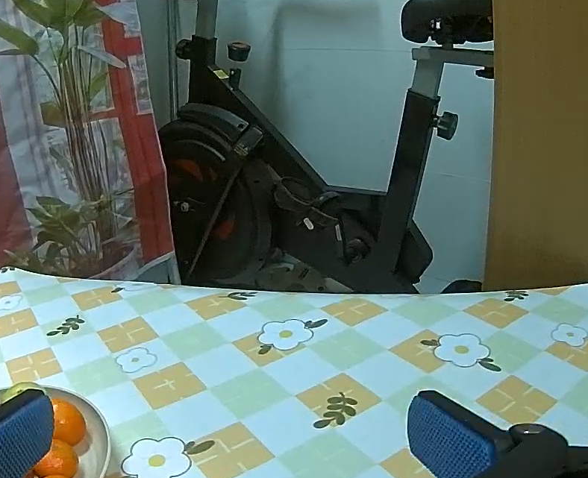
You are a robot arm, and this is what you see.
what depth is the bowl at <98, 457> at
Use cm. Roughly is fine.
40
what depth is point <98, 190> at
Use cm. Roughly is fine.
123
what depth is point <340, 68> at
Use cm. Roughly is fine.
143
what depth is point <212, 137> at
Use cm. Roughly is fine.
136
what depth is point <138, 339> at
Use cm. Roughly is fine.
58
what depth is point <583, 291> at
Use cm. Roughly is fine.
60
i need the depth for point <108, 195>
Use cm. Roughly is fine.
126
